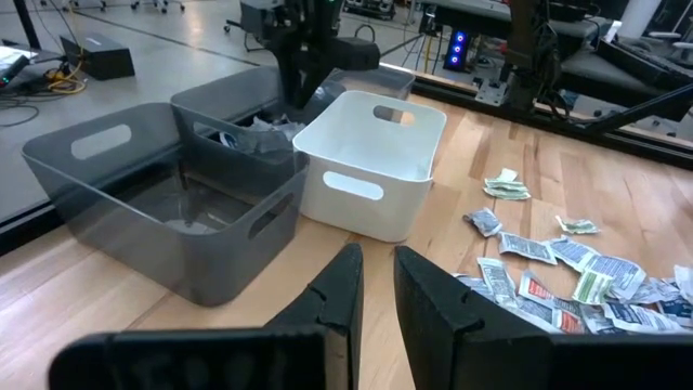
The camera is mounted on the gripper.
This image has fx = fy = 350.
- In terms of horizontal position, is the grey bin at <177, 204> to the right of the gripper? Reply YES or NO.
- NO
- Is moving the gripper left a move away from the white printed paper packet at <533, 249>? Reply YES or NO.
- YES
- If you use the white bin at <371, 153> as a reference, is the white printed paper packet on the left or the right in the photo?
- right
- Which way in the image, up or down, should the robot move the white bin at <371, 153> to put it at the white printed paper packet?
- down
